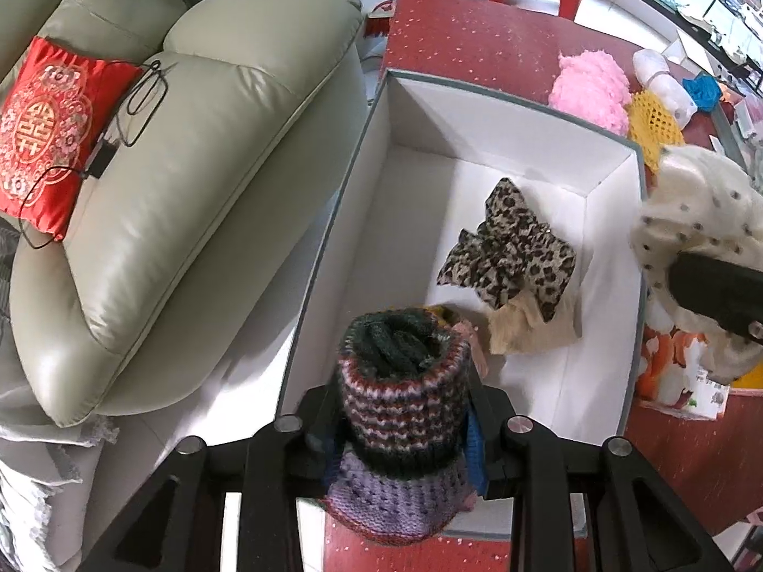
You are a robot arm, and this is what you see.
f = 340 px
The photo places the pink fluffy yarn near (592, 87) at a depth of 24.0 cm.
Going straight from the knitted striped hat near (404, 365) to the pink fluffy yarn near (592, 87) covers 30.0 cm.
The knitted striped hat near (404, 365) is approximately 3.3 cm in width.
